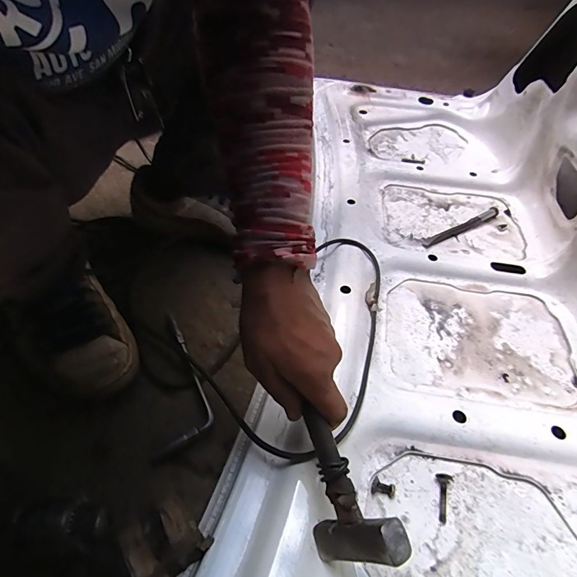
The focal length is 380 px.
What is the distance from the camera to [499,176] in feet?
2.416

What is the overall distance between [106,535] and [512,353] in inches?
18.93

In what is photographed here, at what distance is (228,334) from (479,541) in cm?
33.1

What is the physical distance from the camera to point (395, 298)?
534mm

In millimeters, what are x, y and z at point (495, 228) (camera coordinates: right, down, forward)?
(355, -102, 649)

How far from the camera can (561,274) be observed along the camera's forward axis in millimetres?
535

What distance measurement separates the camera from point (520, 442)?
1.262 ft

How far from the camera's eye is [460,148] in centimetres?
82.4

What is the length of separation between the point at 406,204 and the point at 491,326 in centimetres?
27.7

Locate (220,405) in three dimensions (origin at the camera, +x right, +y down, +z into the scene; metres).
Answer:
(-0.075, 0.129, 0.416)

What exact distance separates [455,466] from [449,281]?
27.2 cm

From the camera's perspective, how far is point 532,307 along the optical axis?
532 mm

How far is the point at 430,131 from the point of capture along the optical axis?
34.14 inches

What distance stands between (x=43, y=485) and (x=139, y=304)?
0.753ft

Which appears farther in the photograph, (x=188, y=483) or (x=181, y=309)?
(x=181, y=309)

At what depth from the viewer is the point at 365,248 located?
564 millimetres

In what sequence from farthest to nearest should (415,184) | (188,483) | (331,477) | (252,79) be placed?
(415,184)
(188,483)
(331,477)
(252,79)

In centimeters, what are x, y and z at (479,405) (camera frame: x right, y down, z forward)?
(21.0, 12.8, 41.5)

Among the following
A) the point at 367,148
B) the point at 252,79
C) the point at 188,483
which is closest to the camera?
the point at 252,79

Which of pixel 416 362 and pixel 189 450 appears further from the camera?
pixel 416 362

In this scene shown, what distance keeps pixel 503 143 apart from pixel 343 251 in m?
0.491

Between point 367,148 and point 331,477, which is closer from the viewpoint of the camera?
point 331,477

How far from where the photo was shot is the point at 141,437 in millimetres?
395
